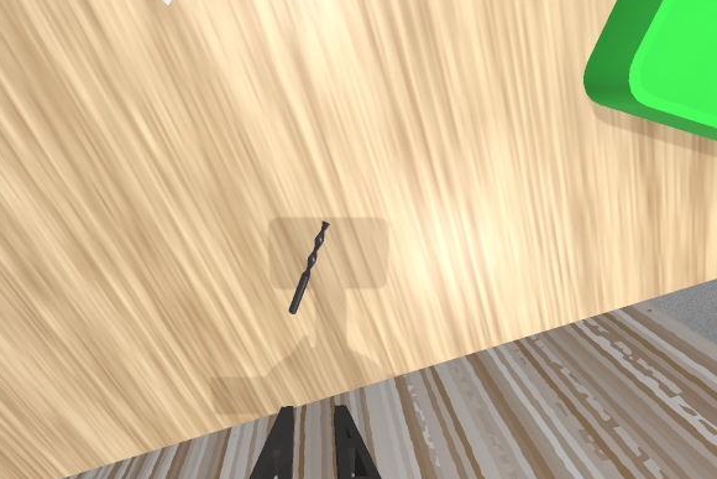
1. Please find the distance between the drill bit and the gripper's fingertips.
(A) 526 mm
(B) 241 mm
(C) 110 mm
C
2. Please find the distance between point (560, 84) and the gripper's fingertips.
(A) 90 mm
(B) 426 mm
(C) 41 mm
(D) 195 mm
D
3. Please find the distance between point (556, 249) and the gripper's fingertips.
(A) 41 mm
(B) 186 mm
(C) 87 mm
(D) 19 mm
B
